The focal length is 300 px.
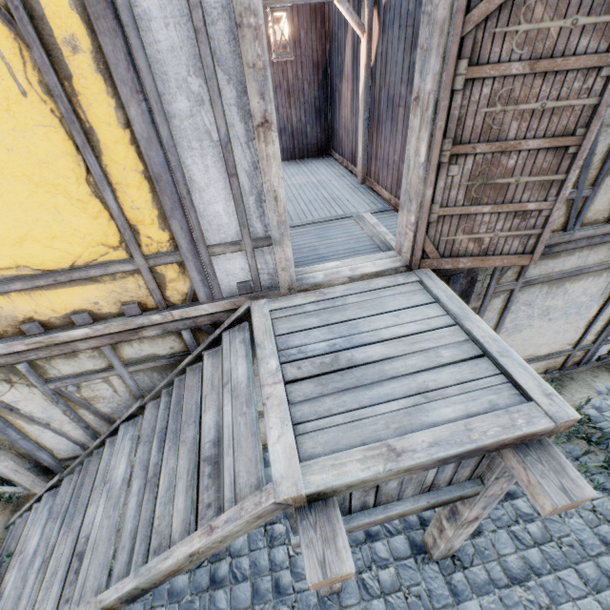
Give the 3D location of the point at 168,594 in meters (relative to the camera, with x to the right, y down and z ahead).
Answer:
(-1.65, 3.49, 3.68)

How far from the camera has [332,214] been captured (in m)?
4.68

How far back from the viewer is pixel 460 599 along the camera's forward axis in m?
3.44

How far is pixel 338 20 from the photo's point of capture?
5.37 meters

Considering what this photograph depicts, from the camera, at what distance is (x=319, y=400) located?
6.88 feet

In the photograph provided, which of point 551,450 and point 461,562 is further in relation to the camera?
point 461,562

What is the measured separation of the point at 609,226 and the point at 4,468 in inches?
319

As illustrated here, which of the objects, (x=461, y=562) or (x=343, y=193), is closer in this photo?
(x=461, y=562)

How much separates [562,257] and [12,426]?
6.71 m

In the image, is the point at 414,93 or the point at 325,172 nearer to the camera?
the point at 414,93

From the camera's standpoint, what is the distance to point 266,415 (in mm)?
2004

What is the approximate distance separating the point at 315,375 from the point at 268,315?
2.60ft

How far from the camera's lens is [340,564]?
1.52 m

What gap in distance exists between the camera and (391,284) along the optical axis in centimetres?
302

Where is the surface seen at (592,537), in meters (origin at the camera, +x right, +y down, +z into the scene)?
(3.55, 2.87, 3.77)

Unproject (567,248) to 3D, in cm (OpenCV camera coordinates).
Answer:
(308, -67, 358)

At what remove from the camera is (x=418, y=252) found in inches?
119

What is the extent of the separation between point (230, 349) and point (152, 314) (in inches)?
33.1

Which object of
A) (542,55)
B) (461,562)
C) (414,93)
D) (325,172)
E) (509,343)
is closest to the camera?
(542,55)

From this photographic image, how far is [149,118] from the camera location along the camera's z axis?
79.2 inches

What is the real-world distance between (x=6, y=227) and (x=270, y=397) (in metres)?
2.31

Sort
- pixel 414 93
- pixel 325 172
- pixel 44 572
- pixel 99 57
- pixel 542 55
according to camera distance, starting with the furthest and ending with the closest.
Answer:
pixel 325 172, pixel 44 572, pixel 414 93, pixel 542 55, pixel 99 57

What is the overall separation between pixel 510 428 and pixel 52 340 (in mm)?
3741
